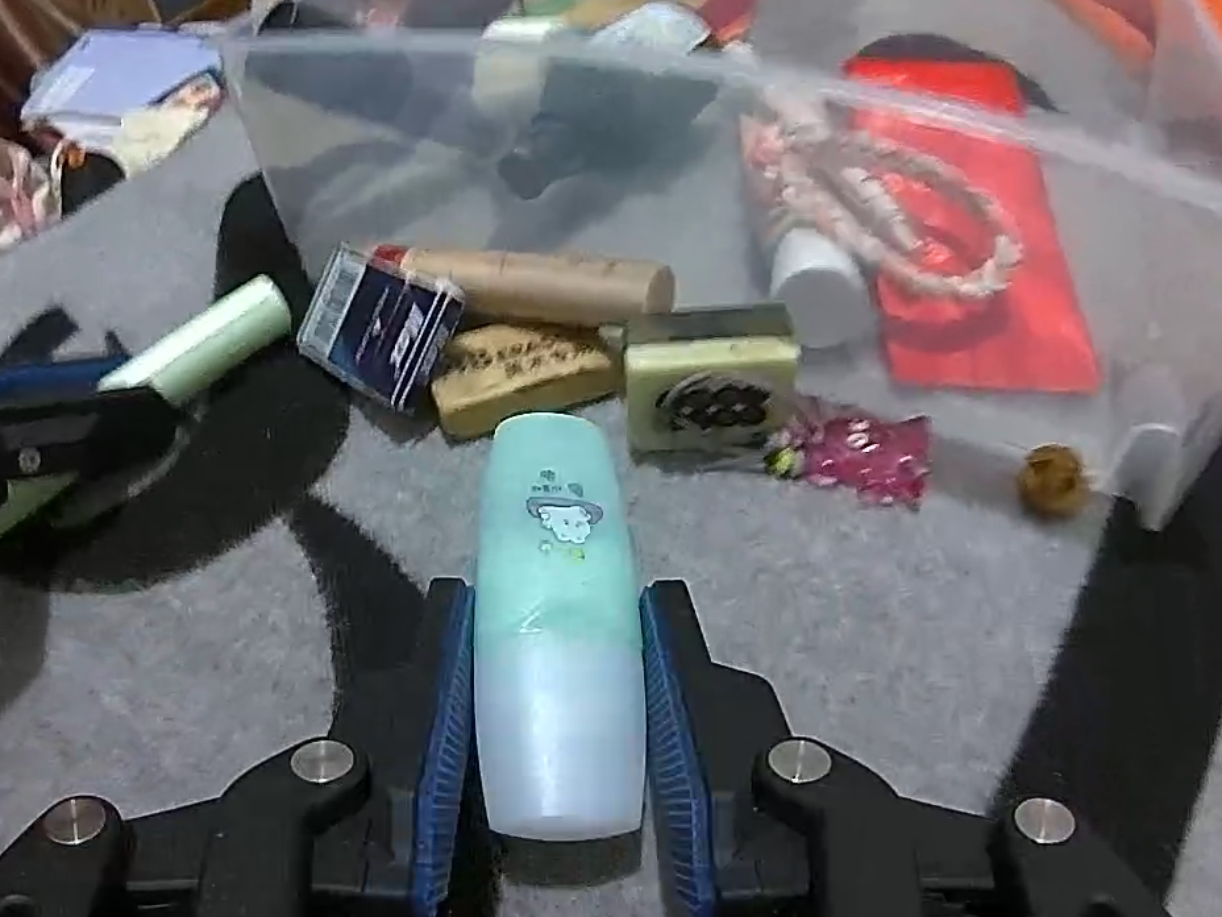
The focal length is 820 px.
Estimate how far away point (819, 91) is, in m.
0.122
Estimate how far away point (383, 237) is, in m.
0.213
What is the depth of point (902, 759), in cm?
11.4
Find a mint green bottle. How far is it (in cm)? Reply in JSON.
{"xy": [560, 640], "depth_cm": 11.0}
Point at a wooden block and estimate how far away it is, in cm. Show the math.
Location: (501, 368)
Endpoints: (433, 396), (600, 343)
Size in pixels = sqrt((600 - 433)^2 + (396 - 343)^2) = 175 px
Actual size: about 3.8 cm
Depth = focal length * actual size / size in pixels = 820 * 3.8 / 175 = 17.8 cm
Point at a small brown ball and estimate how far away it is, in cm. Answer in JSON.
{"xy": [1050, 480], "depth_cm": 14.0}
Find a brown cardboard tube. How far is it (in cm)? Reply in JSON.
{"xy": [508, 285], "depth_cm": 18.1}
